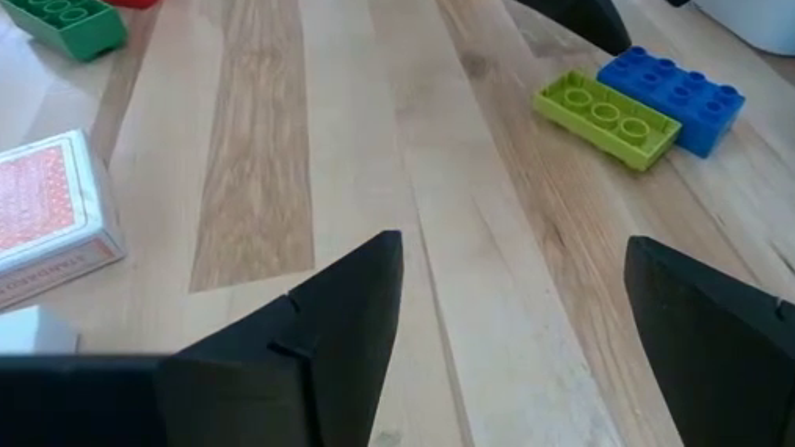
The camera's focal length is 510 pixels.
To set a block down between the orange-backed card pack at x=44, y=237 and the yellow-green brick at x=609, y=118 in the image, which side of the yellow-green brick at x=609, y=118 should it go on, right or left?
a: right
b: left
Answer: b: left
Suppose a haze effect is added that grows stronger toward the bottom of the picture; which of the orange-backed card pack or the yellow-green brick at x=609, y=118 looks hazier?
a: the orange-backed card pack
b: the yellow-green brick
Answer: a: the orange-backed card pack
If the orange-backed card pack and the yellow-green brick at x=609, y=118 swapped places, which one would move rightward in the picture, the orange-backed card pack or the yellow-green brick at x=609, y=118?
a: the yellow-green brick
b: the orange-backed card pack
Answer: b: the orange-backed card pack
